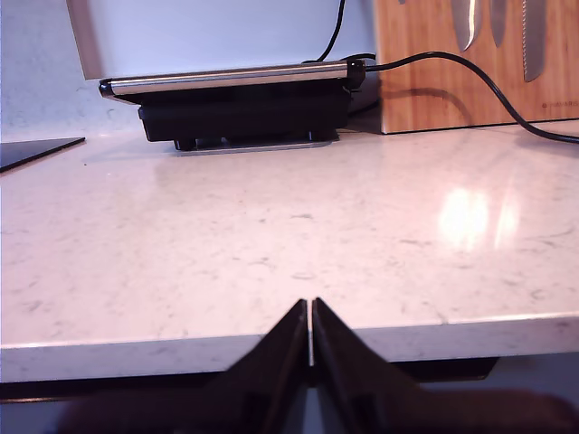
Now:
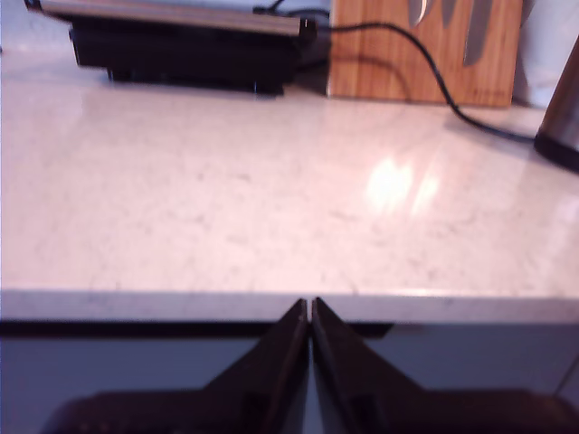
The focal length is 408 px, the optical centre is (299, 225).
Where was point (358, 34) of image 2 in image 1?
[407, 67]
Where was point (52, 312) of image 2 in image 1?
[122, 367]
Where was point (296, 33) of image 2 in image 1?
[344, 74]
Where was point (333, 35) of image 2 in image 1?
[381, 73]
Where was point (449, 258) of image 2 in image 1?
[553, 274]
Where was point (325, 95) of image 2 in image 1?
[381, 133]
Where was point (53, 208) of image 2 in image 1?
[125, 265]
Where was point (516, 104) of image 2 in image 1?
out of view
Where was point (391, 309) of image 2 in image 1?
[491, 340]
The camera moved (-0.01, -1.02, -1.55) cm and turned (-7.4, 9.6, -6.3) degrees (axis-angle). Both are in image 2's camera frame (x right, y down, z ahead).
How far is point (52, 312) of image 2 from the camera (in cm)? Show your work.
In image 1: (122, 367)
Lens distortion: small
Without the rotation = (122, 367) rotated by (7.4, -9.6, 6.3) degrees = (29, 296)
Parallax in x = 29 - 52 = -23 px
Pixels from centre = 29 - 299 = -270 px
Depth = (focal length * move right - pixels from centre * move ahead) / parallax = (408 * (-0.01) - (-270) * (-1.55)) / (-23) = (-4.08 - 418.5) / (-23) = -422.58 / (-23) = 18.4 cm
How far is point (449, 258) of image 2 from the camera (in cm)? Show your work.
In image 1: (553, 274)
Lens distortion: small
Without the rotation = (553, 274) rotated by (7.4, -9.6, 6.3) degrees = (461, 241)
Parallax in y = 241 - 258 = -17 px
Pixels from centre = 241 - 225 = 16 px
Depth = (focal length * move down - pixels from centre * move ahead) / parallax = (408 * (-1.02) - 16 * (-1.55)) / (-17) = (-416.16 - (-24.8)) / (-17) = -391.36 / (-17) = 23.0 cm
